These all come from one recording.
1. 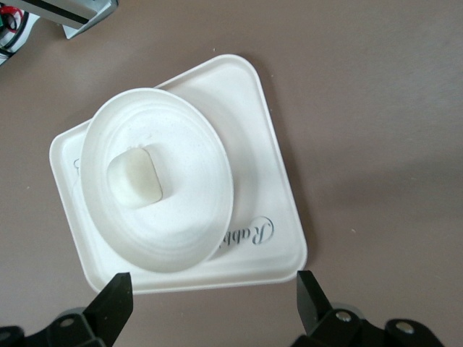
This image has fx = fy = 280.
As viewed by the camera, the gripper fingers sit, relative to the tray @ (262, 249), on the left.
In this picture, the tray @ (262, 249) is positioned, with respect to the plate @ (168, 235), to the right.
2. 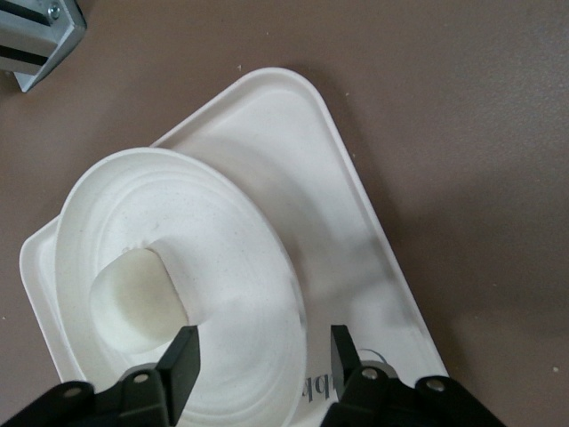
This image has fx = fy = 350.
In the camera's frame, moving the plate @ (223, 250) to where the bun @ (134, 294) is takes 50 millimetres to the left, 25 millimetres down and 9 millimetres back.
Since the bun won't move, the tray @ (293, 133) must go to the left in the image to meet it.
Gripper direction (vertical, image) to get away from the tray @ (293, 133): down.
